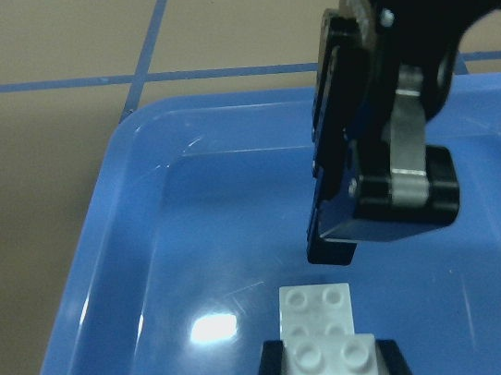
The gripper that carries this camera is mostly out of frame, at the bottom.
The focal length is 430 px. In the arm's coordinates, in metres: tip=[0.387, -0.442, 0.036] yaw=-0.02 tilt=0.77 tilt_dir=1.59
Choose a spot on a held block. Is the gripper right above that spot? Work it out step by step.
Held block: pixel (333, 374)
Going straight down, the gripper lands at: (329, 367)
Gap right in the image ≈ 0.001 m
Gap up in the image ≈ -0.008 m
Image right, in the arm's axes = (cos(yaw), sin(yaw)) = (cos(-0.02), sin(-0.02)) = (1.000, -0.020)
Image up, in the arm's axes = (-sin(yaw), cos(yaw)) = (0.020, 1.000)
Move = gap right × image right + gap up × image up = 0.001 × (1.000, -0.020) + (-0.008) × (0.020, 1.000) = (0.001, -0.008) m
Goal = tip + move = (0.387, -0.442) + (0.001, -0.008) = (0.388, -0.450) m
Length of the move = √(0.001² + (-0.008)²) = 0.008 m
Lined up (within 0.02 m)? 0.008 < 0.02, so yes
